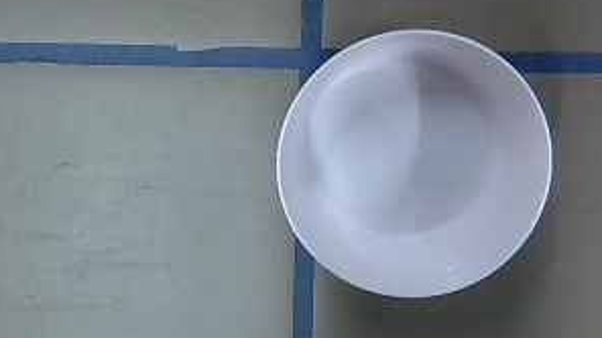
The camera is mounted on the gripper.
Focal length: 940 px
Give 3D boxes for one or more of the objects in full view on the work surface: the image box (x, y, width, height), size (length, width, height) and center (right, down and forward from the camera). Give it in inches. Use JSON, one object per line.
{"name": "white bowl", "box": [277, 31, 274, 266], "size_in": [4.6, 4.6, 1.5], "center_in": [2.0, -0.2, 17.2]}

